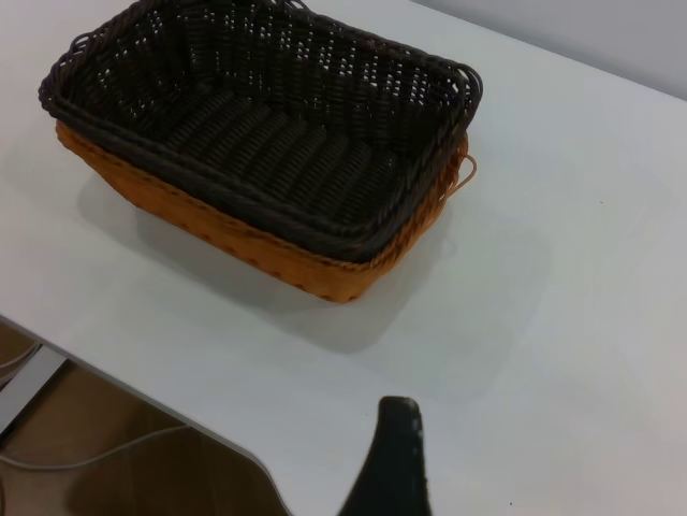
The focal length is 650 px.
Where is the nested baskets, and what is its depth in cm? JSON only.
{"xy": [267, 141], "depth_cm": 61.8}
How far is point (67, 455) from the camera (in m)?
1.235
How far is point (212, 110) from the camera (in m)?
0.637
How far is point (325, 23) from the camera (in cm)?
54.9
